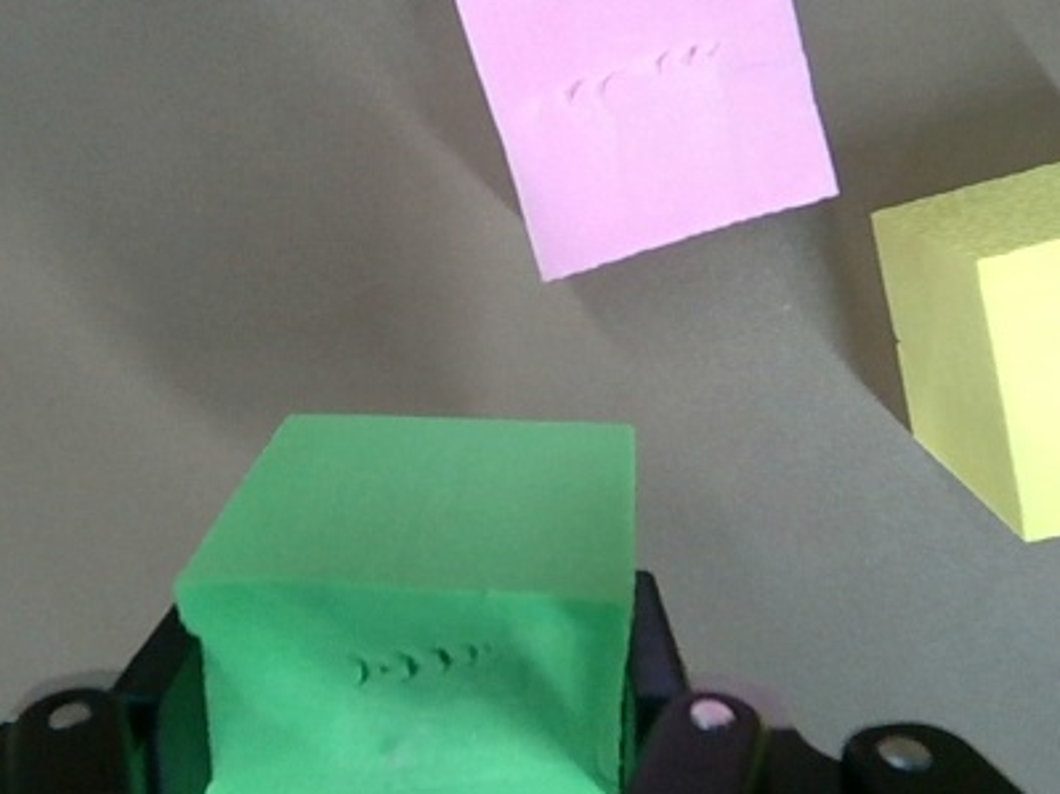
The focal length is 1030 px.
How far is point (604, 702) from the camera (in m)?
0.13
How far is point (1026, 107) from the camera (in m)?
0.25
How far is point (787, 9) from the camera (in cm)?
19.0
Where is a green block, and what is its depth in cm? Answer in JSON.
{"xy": [405, 596], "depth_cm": 12.8}
